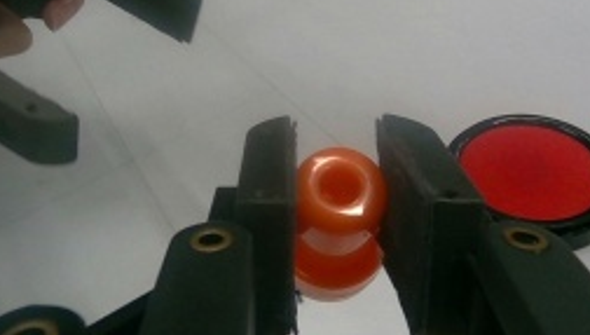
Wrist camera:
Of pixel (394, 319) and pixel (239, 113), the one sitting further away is pixel (239, 113).
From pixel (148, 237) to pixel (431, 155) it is 18.2 cm.
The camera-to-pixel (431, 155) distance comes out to 8.6 cm.
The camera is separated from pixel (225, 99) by 30.6 cm.
